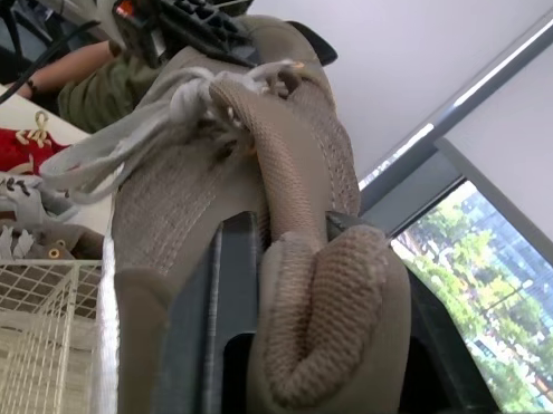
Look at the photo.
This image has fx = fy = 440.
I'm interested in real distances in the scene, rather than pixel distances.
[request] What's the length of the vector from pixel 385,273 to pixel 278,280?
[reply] Best guess: 1.6 centimetres.
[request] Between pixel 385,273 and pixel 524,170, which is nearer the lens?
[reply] Looks like pixel 385,273.
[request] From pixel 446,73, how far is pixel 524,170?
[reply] Roughly 28.8 centimetres in a straight line.
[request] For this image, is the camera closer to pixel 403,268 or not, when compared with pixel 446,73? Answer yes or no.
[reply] yes
